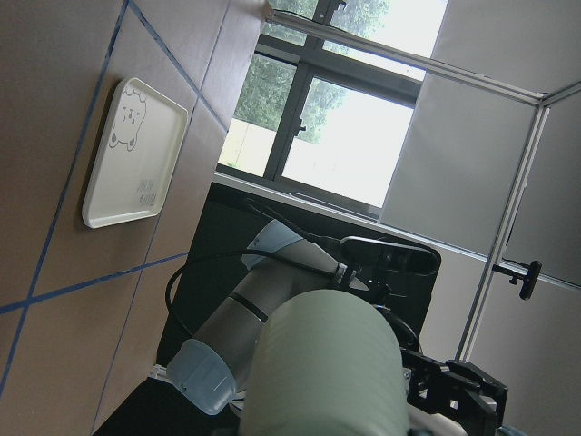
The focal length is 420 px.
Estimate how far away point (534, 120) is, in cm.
127.7
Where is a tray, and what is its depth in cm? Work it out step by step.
Position in the image: (146, 124)
Endpoints: (116, 222), (156, 91)
Span in pixels = √((156 - 116)² + (222 - 91)²) = 137 px
Physical span ≈ 22.2 cm
Depth = focal length × physical span / span in pixels = 420 × 22.2 / 137 = 68.1 cm
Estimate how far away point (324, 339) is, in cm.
18.2
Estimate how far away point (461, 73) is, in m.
1.276
